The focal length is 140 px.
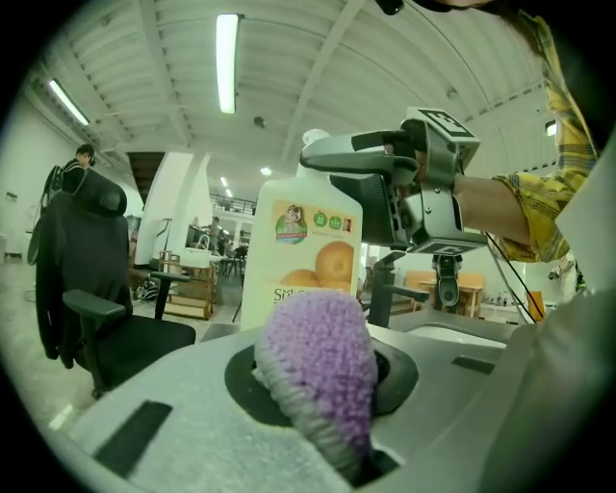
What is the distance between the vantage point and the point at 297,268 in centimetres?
10.5

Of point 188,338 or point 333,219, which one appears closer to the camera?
point 333,219

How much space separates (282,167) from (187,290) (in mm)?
2710

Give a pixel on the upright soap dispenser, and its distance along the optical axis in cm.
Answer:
[300,253], 10.6 cm

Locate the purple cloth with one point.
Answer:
[322,362]

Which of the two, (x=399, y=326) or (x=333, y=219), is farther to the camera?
(x=399, y=326)

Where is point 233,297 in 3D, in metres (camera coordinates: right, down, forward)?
(-1.354, 0.850, 2.236)

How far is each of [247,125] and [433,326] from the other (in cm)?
310.6

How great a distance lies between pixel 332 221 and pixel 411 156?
9.0 centimetres

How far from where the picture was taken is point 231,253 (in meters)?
3.513

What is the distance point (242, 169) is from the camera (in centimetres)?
417.1

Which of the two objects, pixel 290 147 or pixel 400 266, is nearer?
pixel 290 147

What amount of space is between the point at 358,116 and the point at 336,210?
2419mm

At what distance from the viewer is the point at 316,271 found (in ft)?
0.350

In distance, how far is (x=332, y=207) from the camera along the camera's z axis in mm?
113

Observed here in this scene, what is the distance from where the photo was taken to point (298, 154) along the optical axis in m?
2.606

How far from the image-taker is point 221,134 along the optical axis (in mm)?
2018

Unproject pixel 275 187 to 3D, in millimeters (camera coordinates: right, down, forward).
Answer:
(-29, -47, 107)

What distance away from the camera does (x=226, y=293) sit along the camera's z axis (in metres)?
2.207
